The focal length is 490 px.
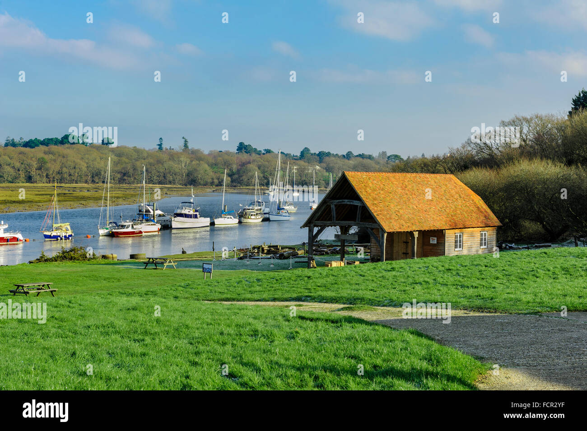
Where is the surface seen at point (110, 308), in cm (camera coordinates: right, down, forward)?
(-565, 286, 1519)

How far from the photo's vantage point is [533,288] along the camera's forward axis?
1798cm

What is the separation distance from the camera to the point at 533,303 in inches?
593

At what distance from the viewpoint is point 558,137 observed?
65000mm

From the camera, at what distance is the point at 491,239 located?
3731cm

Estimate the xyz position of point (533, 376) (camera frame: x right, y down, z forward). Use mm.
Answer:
(4068, 2738, 8359)

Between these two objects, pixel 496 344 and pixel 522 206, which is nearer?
pixel 496 344

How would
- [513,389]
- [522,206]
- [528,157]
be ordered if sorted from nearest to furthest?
[513,389] < [522,206] < [528,157]

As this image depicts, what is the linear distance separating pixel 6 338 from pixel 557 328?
12993 mm

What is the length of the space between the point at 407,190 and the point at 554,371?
91.1 ft

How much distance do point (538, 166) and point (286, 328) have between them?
47.3 m

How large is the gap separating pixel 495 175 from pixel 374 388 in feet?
175

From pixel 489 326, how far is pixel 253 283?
12.7 metres

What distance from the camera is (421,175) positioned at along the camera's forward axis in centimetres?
3912

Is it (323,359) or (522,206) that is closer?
(323,359)

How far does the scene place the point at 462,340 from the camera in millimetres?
10953

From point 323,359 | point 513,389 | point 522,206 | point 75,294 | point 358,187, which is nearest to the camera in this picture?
point 513,389

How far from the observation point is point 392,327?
12.3 metres

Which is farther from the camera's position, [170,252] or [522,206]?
[170,252]

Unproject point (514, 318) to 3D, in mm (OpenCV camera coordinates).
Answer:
(5955, 2780, 13289)

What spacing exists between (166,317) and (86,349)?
334 cm

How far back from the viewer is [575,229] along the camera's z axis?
46031 millimetres

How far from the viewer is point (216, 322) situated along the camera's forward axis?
42.2 feet
